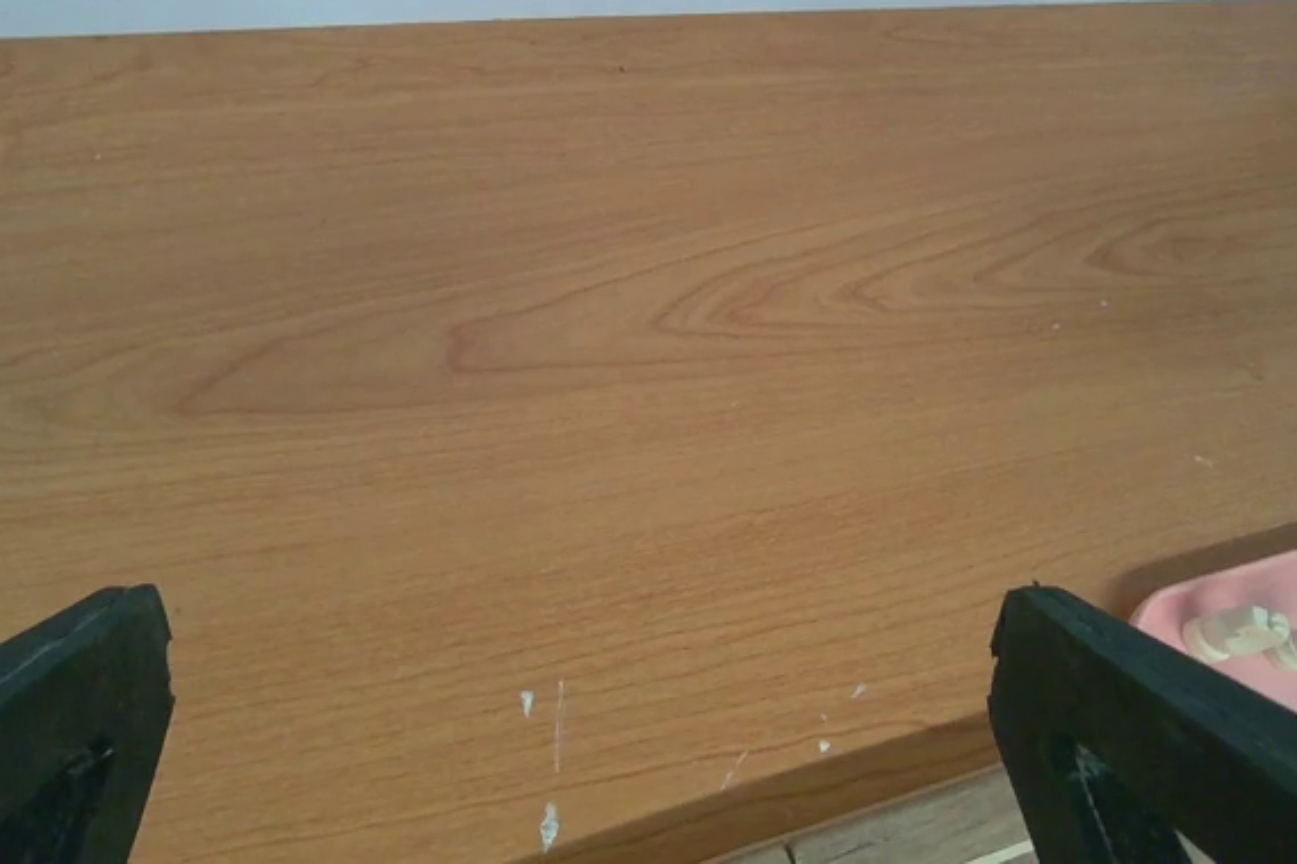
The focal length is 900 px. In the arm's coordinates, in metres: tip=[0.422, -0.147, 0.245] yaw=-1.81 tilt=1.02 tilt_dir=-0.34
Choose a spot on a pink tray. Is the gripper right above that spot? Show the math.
Pink tray: pixel (1279, 580)
Spot straight below the gripper: (468, 813)
Offset right in the picture ≈ 0.333 m
Offset up in the picture ≈ 0.090 m
Picture right, in the arm's axes = (cos(yaw), sin(yaw)) = (cos(-1.81), sin(-1.81)) = (-0.237, -0.972)
Picture up, in the arm's axes = (-sin(yaw), cos(yaw)) = (0.972, -0.237)
Move = offset right × picture right + offset up × picture up = 0.333 × (-0.237, -0.972) + 0.090 × (0.972, -0.237) = (0.009, -0.345) m
New position = tip + move = (0.422, -0.147) + (0.009, -0.345) = (0.431, -0.492) m
Length of the move = √(0.009² + (-0.345)²) = 0.345 m
Lined up (within 0.02 m)? 0.345 ≥ 0.02, so no
